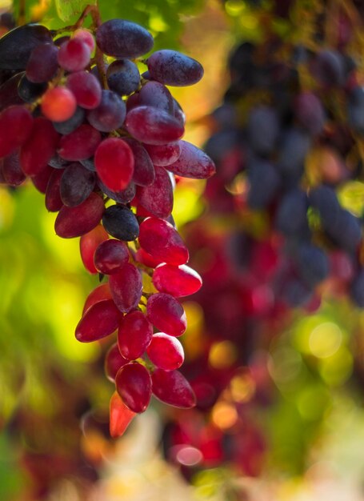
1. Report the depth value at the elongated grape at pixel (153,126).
50.7 cm
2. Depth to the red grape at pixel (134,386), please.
52.7 cm
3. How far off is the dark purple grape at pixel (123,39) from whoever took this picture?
52.8 cm
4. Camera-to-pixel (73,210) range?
53.1 cm
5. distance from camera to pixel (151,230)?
54.8 cm
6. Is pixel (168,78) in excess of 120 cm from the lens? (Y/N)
N
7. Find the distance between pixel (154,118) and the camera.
50.8 cm
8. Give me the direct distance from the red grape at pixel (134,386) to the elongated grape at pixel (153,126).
12.2 cm
